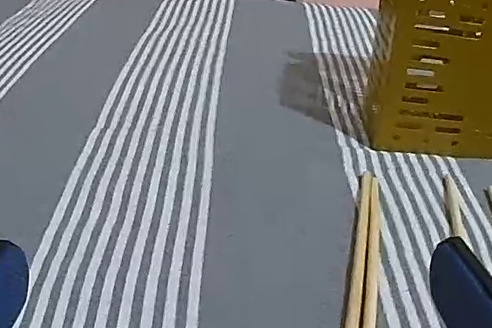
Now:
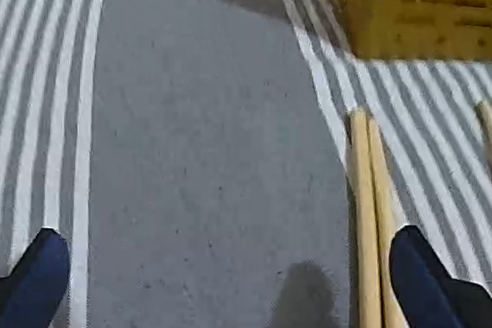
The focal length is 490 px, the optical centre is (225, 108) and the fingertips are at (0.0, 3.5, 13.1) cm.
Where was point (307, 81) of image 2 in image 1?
[338, 158]
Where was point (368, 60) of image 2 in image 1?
[378, 151]
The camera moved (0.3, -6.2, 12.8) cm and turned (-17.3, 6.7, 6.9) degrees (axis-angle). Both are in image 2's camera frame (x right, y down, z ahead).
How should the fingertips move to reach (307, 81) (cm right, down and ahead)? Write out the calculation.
Match in image 1: (338, 158)
Lens distortion: small
Corrected for the turn = (338, 158) rotated by (17.3, -6.7, -6.9) degrees = (276, -1)
Parallax in y = -1 - 81 = -82 px
Pixels from centre = -1 - 108 = -109 px
Depth = (focal length * move down - pixels from centre * move ahead) / parallax = (490 * (-6.2) - (-109) * 12.8) / (-82) = (-3038 - (-1395.2)) / (-82) = -1642.8 / (-82) = 20.0 cm
Right of the camera = (x - centre x) * depth / focal length = (307 - 225) * 20.0 / 490 = 3.3 cm
Down from the camera = (y - centre y) * depth / focal length = (81 - 108) * 20.0 / 490 = -1.1 cm
From the fingertips = (right, down, depth) - fingertips = (3.3, -1.1, 20.0) - (0.0, 3.5, 13.1) = (3.3, -4.6, 6.9) cm
If I closed now, would that point be between the fingertips? no
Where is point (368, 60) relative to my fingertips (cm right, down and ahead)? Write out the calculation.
Match in image 1: (378, 151)
Lens distortion: small
Corrected for the turn = (378, 151) rotated by (17.3, -6.7, -6.9) degrees = (315, -13)
Parallax in y = -13 - 60 = -73 px
Pixels from centre = -13 - 108 = -121 px
Depth = (focal length * move down - pixels from centre * move ahead) / parallax = (490 * (-6.2) - (-121) * 12.8) / (-73) = (-3038 - (-1548.8)) / (-73) = -1489.2 / (-73) = 20.4 cm
Right of the camera ~ 6.1 cm
Down from the camera ~ -2.1 cm
From the fingertips = (right, down, depth) - fingertips = (6.1, -2.1, 20.4) - (0.0, 3.5, 13.1) = (6.1, -5.6, 7.3) cm
If I closed now, would that point be between the fingertips? no
